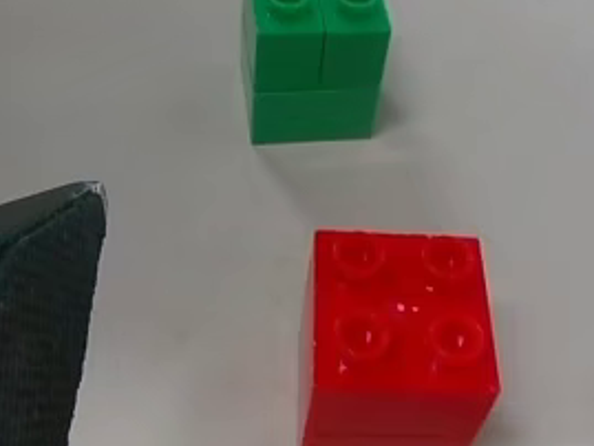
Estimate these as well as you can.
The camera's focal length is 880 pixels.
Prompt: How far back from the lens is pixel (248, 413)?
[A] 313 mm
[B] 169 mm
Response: [B]

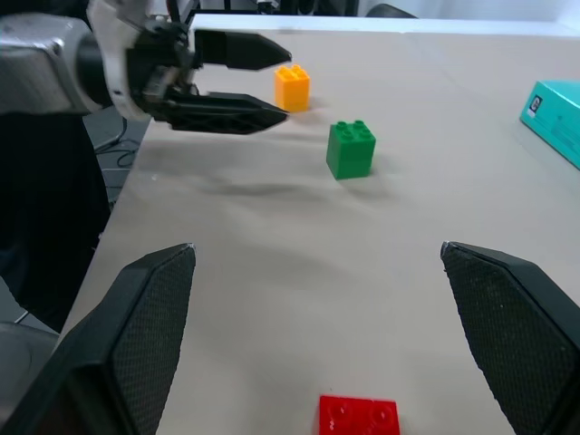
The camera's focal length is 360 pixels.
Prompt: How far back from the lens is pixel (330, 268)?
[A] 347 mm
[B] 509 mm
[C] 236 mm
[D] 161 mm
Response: [C]

